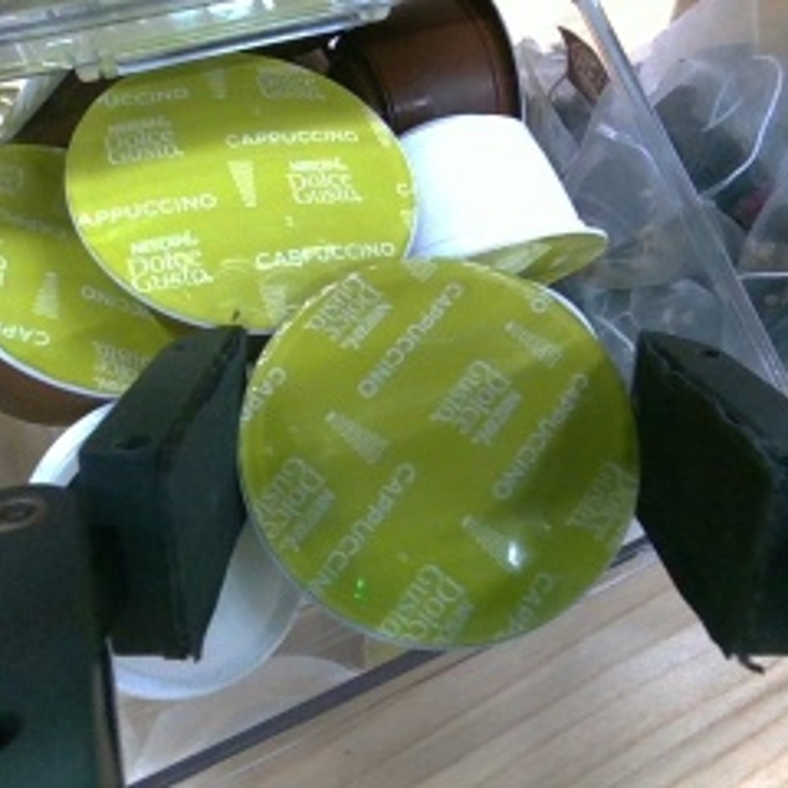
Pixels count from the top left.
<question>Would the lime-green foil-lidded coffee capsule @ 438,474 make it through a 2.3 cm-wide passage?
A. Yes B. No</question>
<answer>B</answer>
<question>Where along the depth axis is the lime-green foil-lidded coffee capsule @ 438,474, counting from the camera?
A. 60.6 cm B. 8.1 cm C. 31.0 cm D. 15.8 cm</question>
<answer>B</answer>
